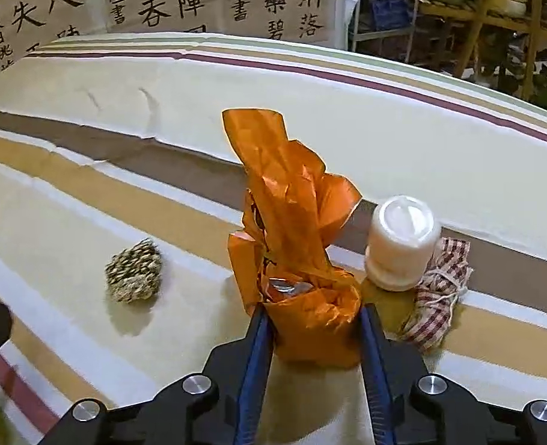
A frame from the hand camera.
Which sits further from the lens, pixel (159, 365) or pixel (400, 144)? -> pixel (400, 144)
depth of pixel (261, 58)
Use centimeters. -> about 30.5 cm
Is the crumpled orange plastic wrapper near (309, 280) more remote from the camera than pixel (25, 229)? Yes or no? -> no
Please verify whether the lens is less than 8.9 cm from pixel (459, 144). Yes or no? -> no
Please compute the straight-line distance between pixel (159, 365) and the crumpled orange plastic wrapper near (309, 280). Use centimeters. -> about 7.1 cm
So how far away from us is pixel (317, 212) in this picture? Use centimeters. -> about 11.0 cm
